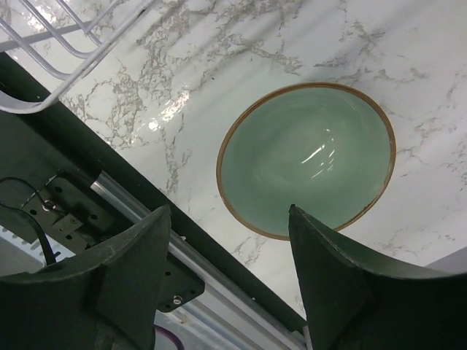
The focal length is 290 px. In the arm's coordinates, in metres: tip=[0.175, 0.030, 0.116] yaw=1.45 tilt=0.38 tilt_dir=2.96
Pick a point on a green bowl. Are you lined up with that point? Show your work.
Green bowl: at (311, 147)
Where the gripper would land: (227, 170)
Error right in the picture ≈ 0.071 m
Error up in the picture ≈ -0.001 m
Picture right, in the arm's axes = (cos(yaw), sin(yaw)) = (cos(1.45), sin(1.45)) = (0.121, 0.993)
Picture up, in the arm's axes = (-sin(yaw), cos(yaw)) = (-0.993, 0.121)
Move = error right * picture right + error up * picture up = 0.071 * (0.121, 0.993) + (-0.001) * (-0.993, 0.121) = (0.010, 0.070) m
Target = tip + move = (0.175, 0.030) + (0.010, 0.070) = (0.185, 0.100) m
Distance to move = sqrt(0.010^2 + 0.070^2) = 0.071 m
Lined up (within 0.02 m)? 0.071 >= 0.02, so no
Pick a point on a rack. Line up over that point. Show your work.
Rack: at (104, 49)
Where the gripper would land: (227, 170)
Error right in the picture ≈ -0.089 m
Error up in the picture ≈ 0.074 m
Picture right, in the arm's axes = (cos(yaw), sin(yaw)) = (cos(1.45), sin(1.45)) = (0.121, 0.993)
Picture up, in the arm's axes = (-sin(yaw), cos(yaw)) = (-0.993, 0.121)
Move = error right * picture right + error up * picture up = -0.089 * (0.121, 0.993) + 0.074 * (-0.993, 0.121) = (-0.084, -0.079) m
Target = tip + move = (0.175, 0.030) + (-0.084, -0.079) = (0.091, -0.049) m
Distance to move = sqrt((-0.084)^2 + (-0.079)^2) = 0.115 m
Lined up before moving (within 0.02 m)? 0.115 >= 0.02, so no
